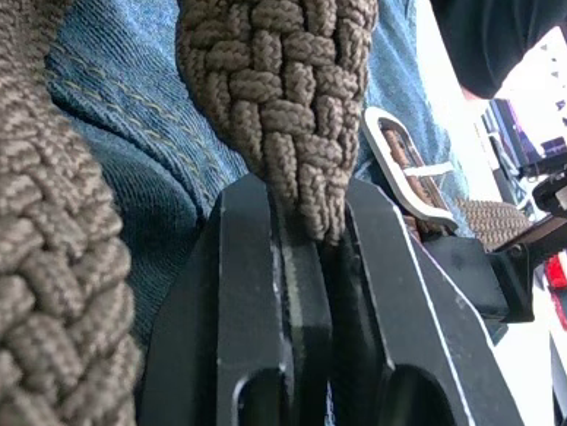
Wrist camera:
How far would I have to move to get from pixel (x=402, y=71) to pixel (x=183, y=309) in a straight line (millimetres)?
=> 307
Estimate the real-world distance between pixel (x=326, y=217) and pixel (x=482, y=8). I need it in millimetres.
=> 945
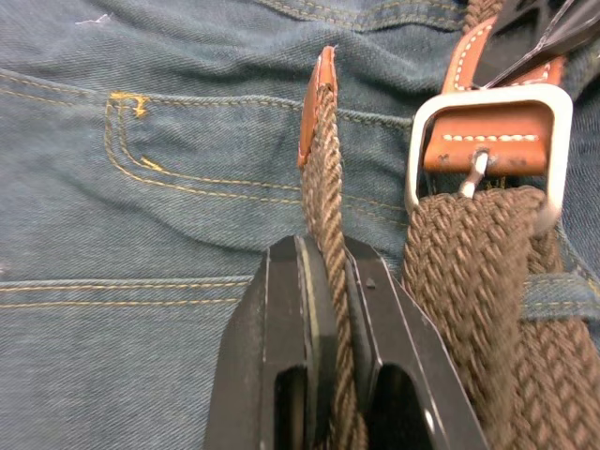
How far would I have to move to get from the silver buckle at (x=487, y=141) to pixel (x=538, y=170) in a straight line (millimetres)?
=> 14
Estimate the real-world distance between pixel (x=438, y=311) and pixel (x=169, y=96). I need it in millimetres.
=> 109
